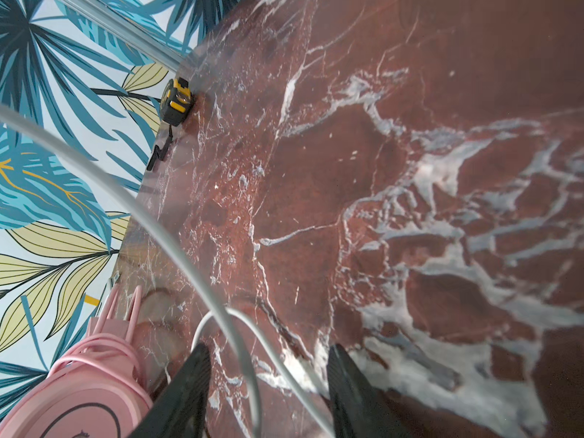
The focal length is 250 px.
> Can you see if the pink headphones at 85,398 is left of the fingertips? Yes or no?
Yes.
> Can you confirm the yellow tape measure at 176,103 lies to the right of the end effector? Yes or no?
No.
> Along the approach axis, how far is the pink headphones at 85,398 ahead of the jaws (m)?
0.049 m.
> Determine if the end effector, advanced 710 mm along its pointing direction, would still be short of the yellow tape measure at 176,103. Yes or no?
No.
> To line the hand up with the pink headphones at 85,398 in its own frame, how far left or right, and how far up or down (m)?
Left by 0.136 m, down by 0.115 m.
